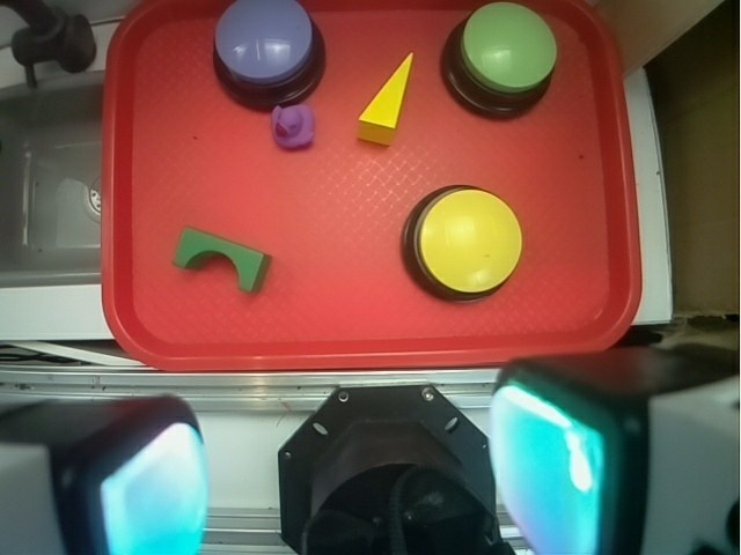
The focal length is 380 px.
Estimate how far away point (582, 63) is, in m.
0.294
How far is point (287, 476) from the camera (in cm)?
26.1
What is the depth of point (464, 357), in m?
0.277
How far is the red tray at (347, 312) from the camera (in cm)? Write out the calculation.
True size ≈ 40.5 cm
Edge pixels: (102, 185), (633, 185)
Size in pixels = 633 - 102 = 531 px
Depth = focal length * true size / size in pixels = 380 * 40.5 / 531 = 29.0 cm
